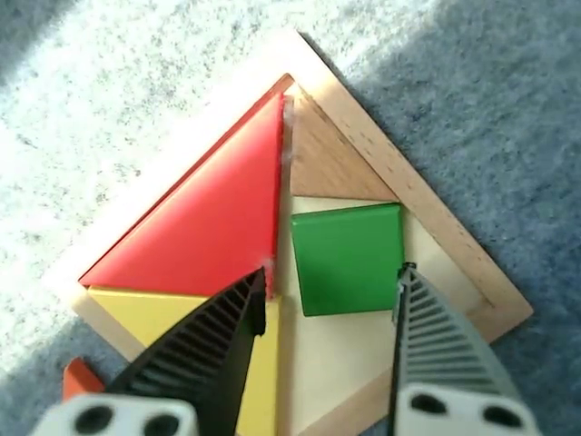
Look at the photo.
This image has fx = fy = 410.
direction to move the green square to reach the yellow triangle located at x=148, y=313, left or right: left
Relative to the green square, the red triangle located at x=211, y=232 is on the left in the image.
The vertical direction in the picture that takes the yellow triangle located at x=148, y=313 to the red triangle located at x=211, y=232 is up.
